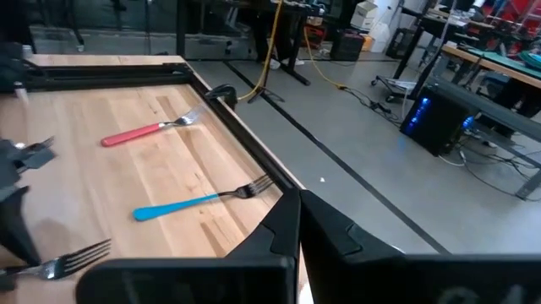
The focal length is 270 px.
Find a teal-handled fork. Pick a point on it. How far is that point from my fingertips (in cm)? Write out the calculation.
Where the fingertips would meet: pixel (301, 199), depth ≈ 10.9 cm
Teal-handled fork: pixel (145, 214), depth ≈ 34.6 cm
Forward = object depth - fingertip depth = 34.6 - 10.9 = 23.7 cm
Right of the fingertips ≈ -17.5 cm
Down from the fingertips ≈ 6.0 cm
Distance = √(forward² + right² + down²) = √(23.7² + (-17.5)² + 6.0²) = 30.1 cm
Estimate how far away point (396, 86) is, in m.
3.555
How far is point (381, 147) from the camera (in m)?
2.518
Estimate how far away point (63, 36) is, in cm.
274.3
